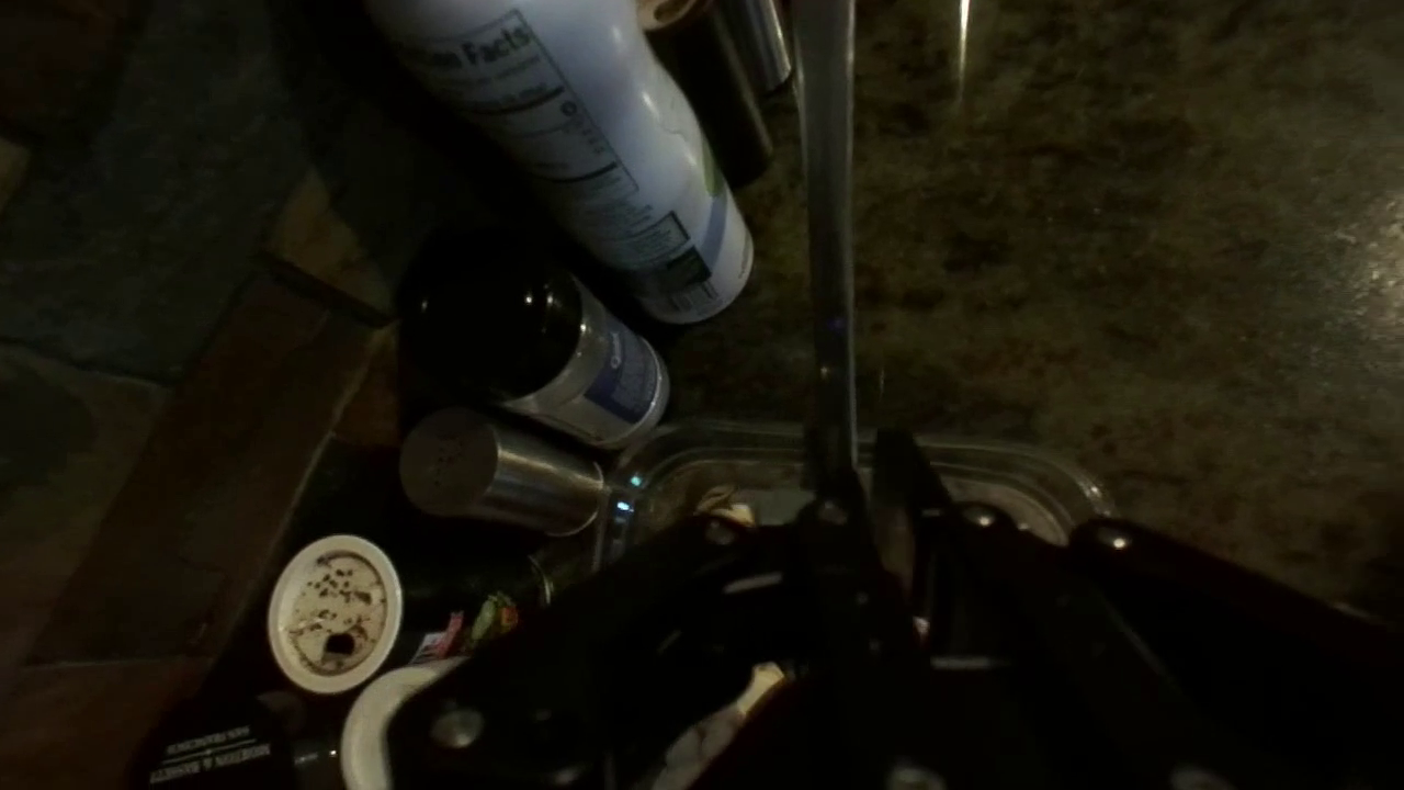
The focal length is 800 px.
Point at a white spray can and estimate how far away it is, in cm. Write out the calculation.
Pixel: (614, 165)
Endpoints: (521, 177), (651, 48)
Size in pixels = √((651 - 521)² + (177 - 48)²) = 183 px
True size ≈ 4.6 cm
Distance = focal length × true size / size in pixels = 800 × 4.6 / 183 = 20.1 cm
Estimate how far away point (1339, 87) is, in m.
0.271
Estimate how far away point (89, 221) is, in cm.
14.6
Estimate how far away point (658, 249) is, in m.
0.244
